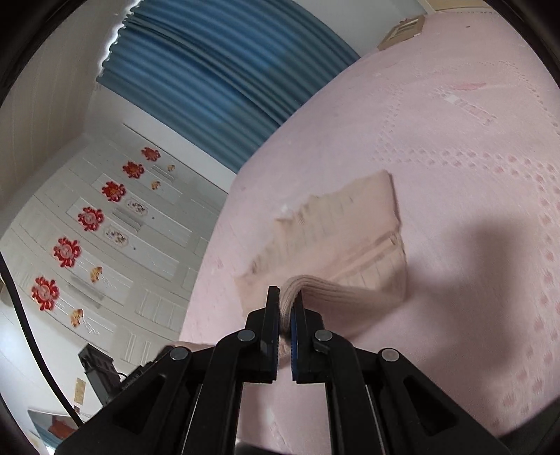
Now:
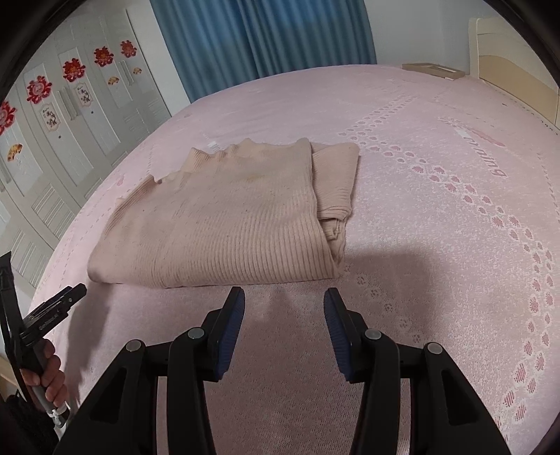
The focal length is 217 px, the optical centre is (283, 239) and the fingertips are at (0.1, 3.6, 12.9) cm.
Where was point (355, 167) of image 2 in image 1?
[390, 186]
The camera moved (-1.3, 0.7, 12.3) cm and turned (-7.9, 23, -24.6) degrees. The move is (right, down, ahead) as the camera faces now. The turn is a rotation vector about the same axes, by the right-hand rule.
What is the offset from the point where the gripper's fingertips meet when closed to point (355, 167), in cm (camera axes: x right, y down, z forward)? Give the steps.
Match in image 1: (390, 186)
Lens distortion: too large to triangulate
Depth by eye: about 23.1 cm
Right of the camera: about 8.2 cm
Down from the camera: about -8.3 cm
From the fingertips = (right, down, depth) - fingertips = (8.2, -8.3, 23.1) - (0.1, 3.6, 12.9) = (8.1, -11.9, 10.2) cm
Between the fingers? no
